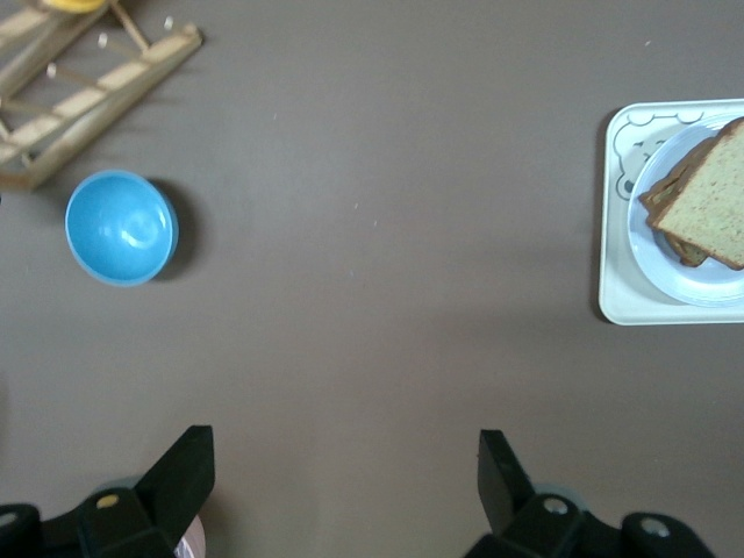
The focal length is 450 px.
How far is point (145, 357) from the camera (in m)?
0.622
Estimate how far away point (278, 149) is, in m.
0.570
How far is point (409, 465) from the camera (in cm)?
62.4
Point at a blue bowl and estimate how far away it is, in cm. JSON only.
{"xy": [120, 221], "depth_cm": 58.0}
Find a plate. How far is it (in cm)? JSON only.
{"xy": [712, 285], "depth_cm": 56.2}
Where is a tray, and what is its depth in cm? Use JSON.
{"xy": [642, 127], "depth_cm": 54.1}
